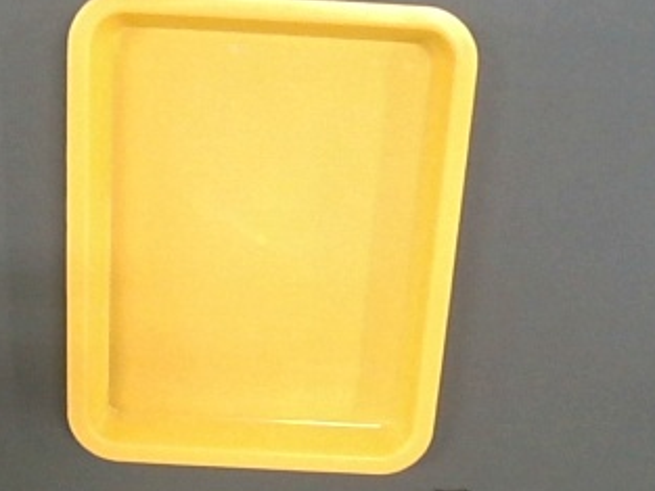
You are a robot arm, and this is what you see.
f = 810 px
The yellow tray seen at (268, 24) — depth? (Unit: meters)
Roughly 0.531 meters.

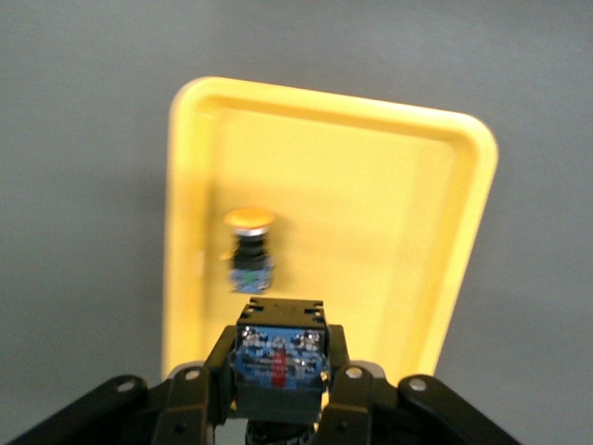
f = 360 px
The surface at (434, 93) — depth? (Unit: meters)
Roughly 0.298 meters.

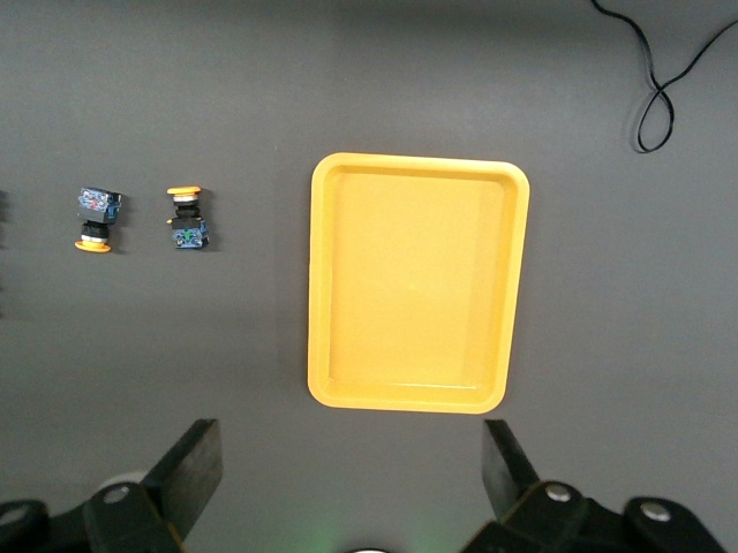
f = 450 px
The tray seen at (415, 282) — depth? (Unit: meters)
Roughly 0.593 meters.

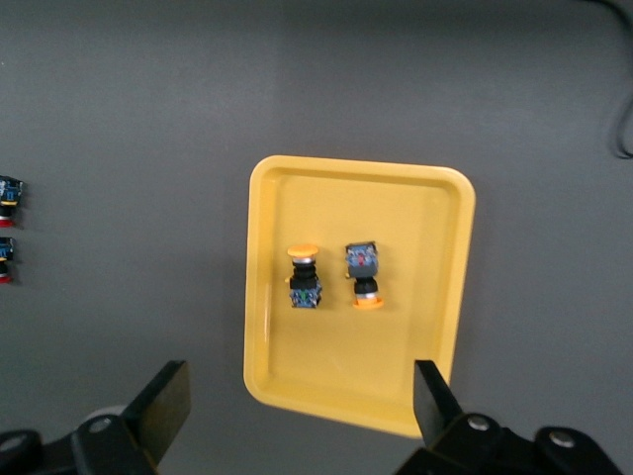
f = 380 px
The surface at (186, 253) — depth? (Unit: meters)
Roughly 0.554 meters.

